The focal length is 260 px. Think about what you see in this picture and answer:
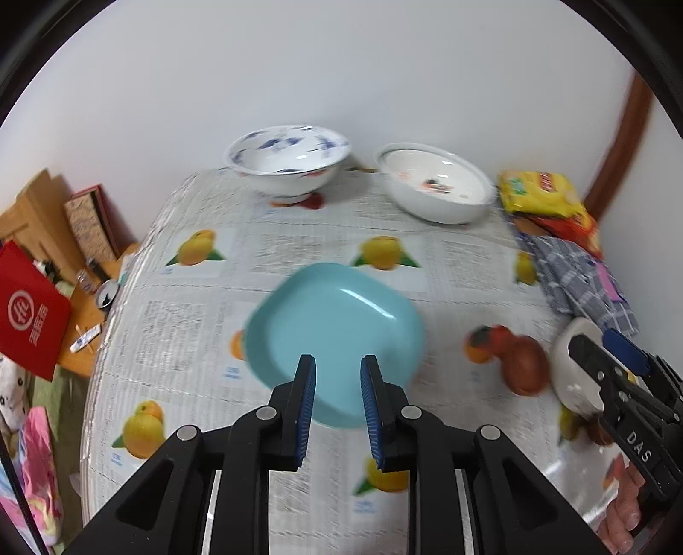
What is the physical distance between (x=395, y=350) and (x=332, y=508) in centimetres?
15.8

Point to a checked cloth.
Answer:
[576, 278]

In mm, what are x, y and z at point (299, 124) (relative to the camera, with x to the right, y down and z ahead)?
(-68, -306, 390)

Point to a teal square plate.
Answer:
(337,329)

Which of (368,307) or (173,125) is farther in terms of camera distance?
(173,125)

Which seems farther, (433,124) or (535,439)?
(433,124)

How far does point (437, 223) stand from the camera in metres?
0.376

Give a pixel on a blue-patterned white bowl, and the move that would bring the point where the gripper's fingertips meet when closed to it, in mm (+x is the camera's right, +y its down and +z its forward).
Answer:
(288,160), offset (-84, -270, 275)

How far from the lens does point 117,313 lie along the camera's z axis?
25.2 centimetres

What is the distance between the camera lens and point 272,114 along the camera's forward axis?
1.216 ft

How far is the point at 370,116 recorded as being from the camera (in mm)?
382

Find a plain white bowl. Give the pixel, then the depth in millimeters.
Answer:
(438, 182), 427 millimeters

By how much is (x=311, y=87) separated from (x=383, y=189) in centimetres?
22.3

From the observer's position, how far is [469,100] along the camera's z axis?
1.095 feet

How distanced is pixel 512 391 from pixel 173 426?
1.169 ft

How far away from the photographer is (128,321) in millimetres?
247

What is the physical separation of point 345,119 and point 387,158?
107 millimetres

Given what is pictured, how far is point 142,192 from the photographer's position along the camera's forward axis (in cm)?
45.5

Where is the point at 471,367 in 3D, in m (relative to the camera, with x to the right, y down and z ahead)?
(0.145, 0.076, 0.252)

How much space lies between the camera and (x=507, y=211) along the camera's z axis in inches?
15.82

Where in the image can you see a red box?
[30,312]

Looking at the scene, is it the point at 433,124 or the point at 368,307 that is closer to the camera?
the point at 368,307
